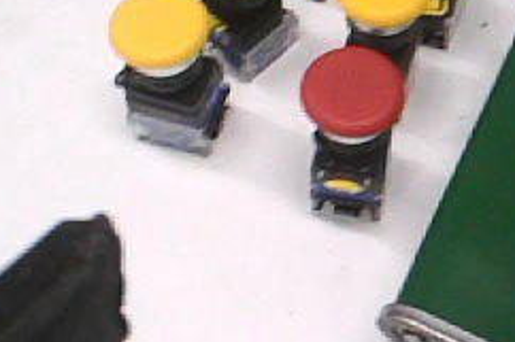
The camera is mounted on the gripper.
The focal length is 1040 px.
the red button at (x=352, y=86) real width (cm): 3.7
